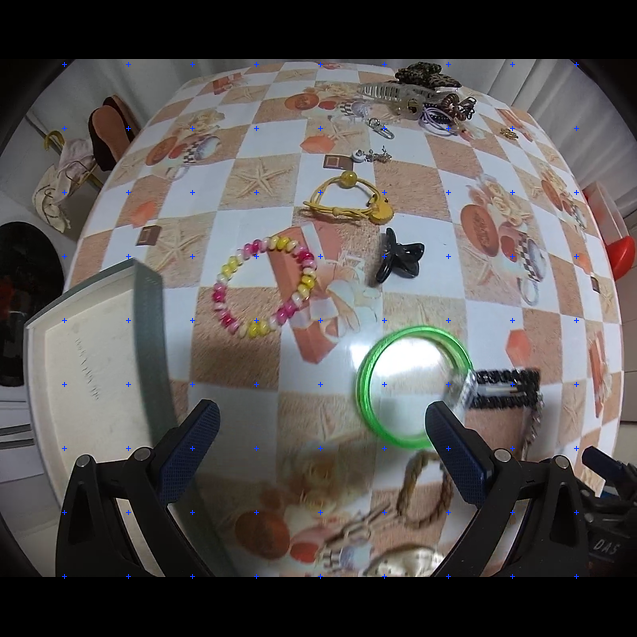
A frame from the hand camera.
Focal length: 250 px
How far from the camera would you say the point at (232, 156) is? 177 millimeters
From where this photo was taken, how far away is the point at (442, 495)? 132 millimeters
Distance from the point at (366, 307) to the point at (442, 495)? 147 millimeters
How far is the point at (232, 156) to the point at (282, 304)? 161 millimeters
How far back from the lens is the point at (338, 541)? 128 millimeters
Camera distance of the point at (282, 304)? 154 millimeters
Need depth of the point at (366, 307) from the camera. 154 millimeters
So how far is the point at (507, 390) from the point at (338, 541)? 166 millimeters
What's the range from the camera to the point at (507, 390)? 142 millimeters
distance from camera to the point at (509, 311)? 153 millimeters
